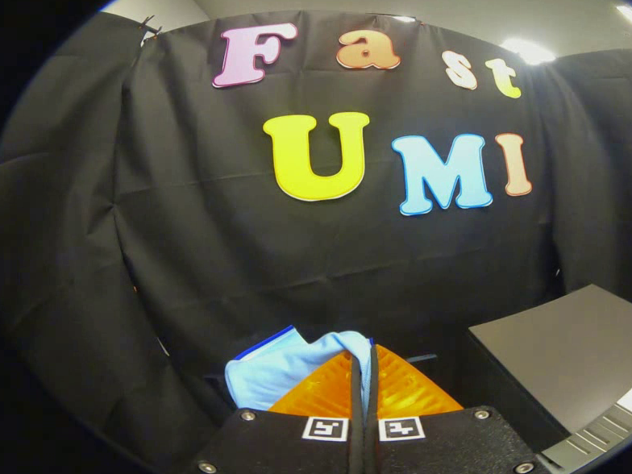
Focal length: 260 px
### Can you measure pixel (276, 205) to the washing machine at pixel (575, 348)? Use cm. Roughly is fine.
That's roughly 79 centimeters.

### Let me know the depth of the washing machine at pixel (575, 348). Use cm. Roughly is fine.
It's roughly 21 centimeters from the lens.

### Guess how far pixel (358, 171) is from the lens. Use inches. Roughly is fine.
Roughly 31 inches from the viewpoint.

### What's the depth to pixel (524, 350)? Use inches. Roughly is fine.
Approximately 10 inches.

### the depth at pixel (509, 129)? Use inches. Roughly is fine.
Its depth is about 31 inches.

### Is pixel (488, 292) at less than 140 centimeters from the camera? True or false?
true

